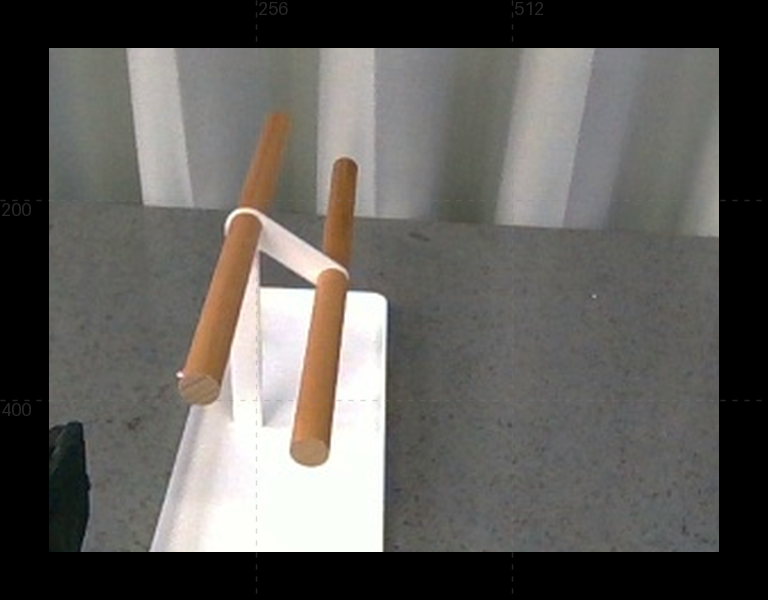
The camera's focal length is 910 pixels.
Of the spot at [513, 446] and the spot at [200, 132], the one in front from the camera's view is the spot at [513, 446].
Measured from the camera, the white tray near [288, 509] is 18 inches away.
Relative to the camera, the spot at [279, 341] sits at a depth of 22 inches.
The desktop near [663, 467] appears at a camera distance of 20 inches.
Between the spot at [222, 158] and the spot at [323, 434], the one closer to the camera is the spot at [323, 434].
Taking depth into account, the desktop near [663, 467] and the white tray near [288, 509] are 8 inches apart.
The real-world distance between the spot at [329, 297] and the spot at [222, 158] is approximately 12 inches.
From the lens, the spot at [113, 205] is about 28 inches away.
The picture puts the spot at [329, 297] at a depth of 17 inches.
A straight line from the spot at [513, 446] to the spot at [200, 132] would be 13 inches long.
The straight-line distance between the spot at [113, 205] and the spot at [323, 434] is 17 inches.
